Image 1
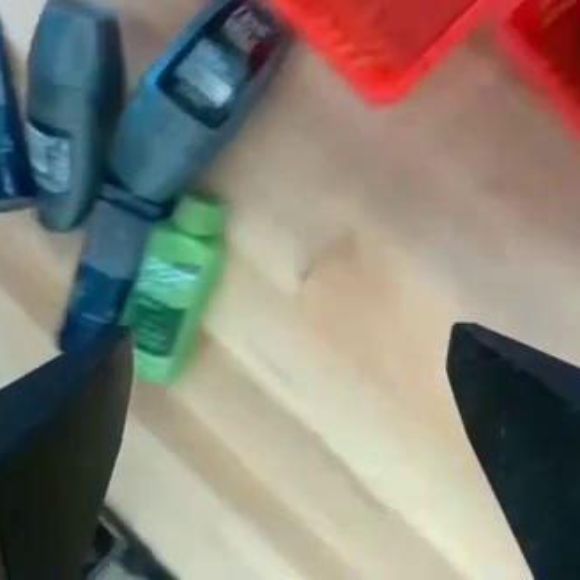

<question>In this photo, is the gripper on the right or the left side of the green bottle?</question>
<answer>right</answer>
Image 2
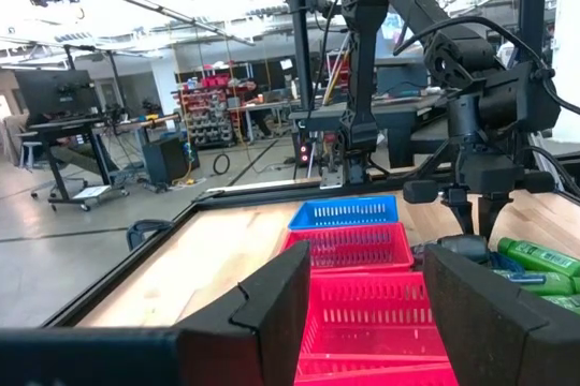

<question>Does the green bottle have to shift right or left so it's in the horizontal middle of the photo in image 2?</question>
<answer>left</answer>
